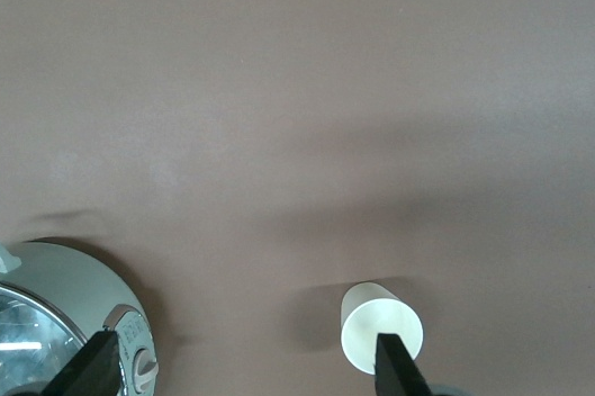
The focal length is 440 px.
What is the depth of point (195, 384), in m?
0.509
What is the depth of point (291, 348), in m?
0.502
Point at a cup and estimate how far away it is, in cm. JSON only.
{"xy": [372, 311], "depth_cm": 41.3}
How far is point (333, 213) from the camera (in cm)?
48.5
